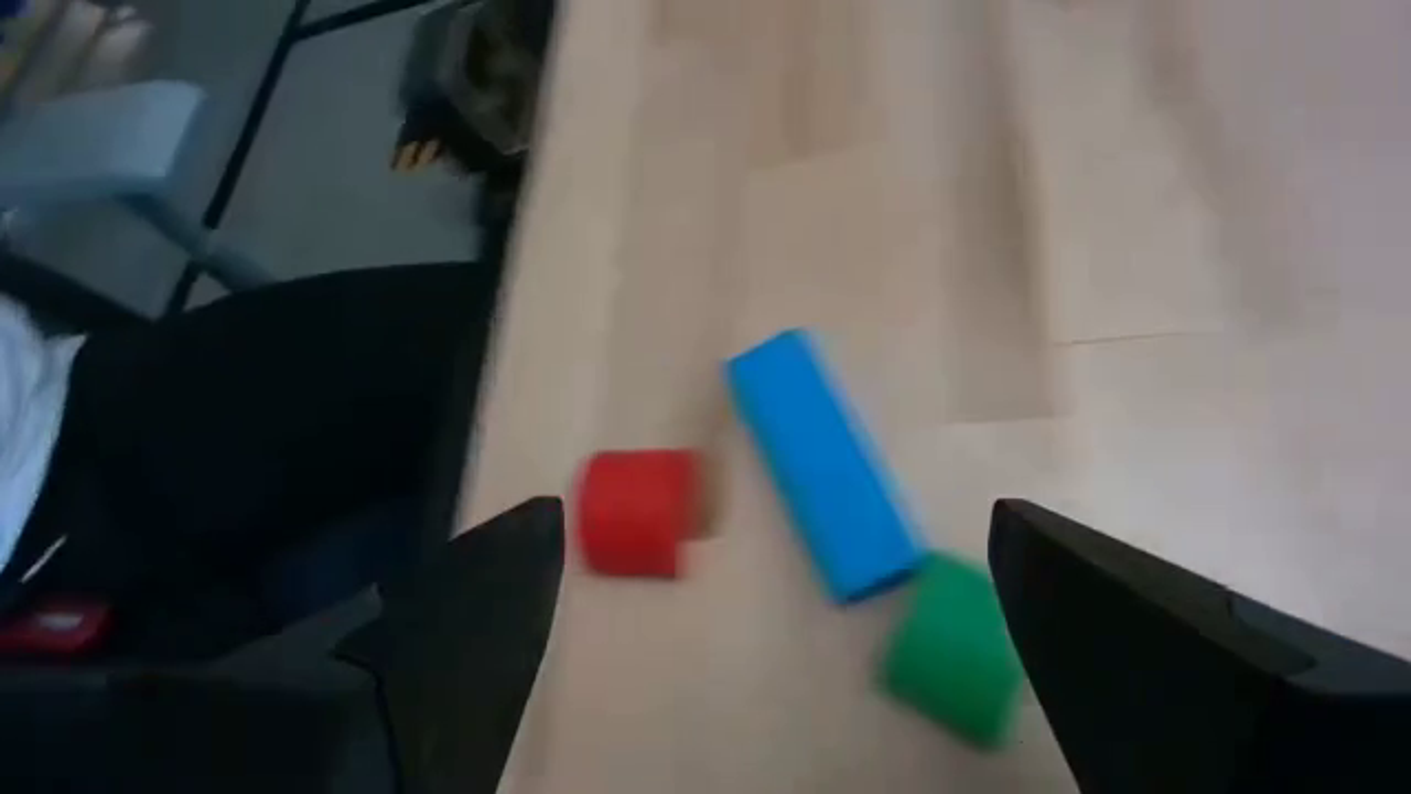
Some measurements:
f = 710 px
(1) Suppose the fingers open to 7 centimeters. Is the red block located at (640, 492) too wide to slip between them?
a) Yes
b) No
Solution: b) No
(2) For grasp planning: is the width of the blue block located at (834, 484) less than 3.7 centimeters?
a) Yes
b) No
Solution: a) Yes
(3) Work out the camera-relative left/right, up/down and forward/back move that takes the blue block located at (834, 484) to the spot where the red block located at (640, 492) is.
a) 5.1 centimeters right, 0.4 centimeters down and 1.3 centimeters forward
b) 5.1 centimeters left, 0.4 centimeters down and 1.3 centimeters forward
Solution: b) 5.1 centimeters left, 0.4 centimeters down and 1.3 centimeters forward
